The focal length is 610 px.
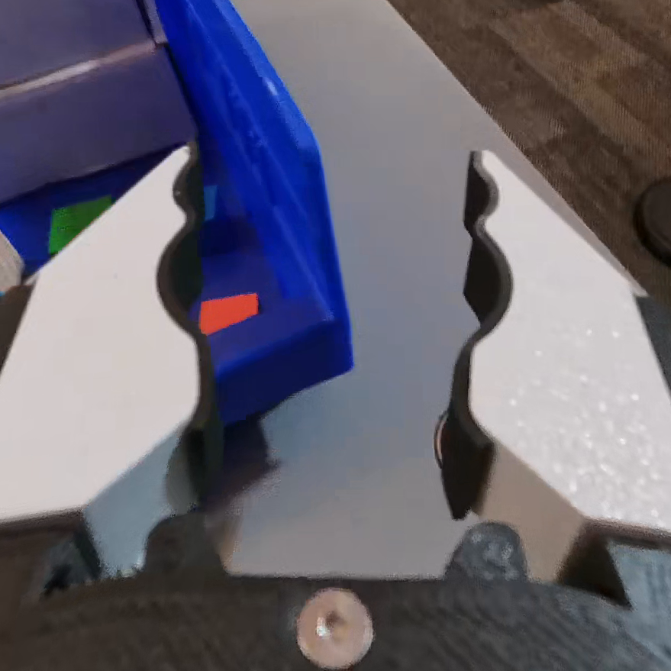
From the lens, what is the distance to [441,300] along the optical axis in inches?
9.12

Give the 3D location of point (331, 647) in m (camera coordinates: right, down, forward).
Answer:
(0.000, 0.025, 0.060)

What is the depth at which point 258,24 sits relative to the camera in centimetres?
36.0

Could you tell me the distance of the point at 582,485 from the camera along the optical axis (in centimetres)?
7.0

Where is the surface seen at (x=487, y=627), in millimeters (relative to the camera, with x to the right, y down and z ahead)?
(12, 23, 56)

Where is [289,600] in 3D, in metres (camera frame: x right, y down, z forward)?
(-0.004, 0.021, 0.058)

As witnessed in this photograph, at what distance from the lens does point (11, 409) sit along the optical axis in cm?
7.6

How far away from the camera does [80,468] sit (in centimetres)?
7.1

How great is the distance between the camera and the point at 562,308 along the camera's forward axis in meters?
0.088

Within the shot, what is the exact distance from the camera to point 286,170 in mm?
160

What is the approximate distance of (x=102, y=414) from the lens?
7.5 cm

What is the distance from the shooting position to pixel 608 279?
0.304 ft
